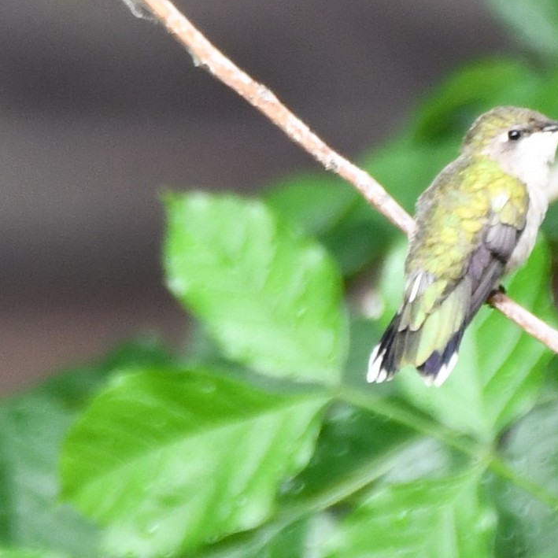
[request] Tell me if point x=160, y=415 is nearer to the camera than 100 mm. Reply YES or NO.
[reply] NO
[request] Say the depth of the hummingbird. Answer in mm. Just the number.
[reply] 279
[request] Distance of point x=495, y=412 from the lens (mm)? Just the number.
[reply] 242
[request] How far is point x=261, y=454 from me, looking through this camera (mm)? Just the number.
[reply] 237
[request] Please compute the straight-line distance between point x=495, y=412 and the hummingbird at x=471, y=236. Answer in mm. Just the number.
[reply] 47
[request] is the camera less than 150 mm away from point x=490, y=151
Reply YES or NO.
[reply] NO
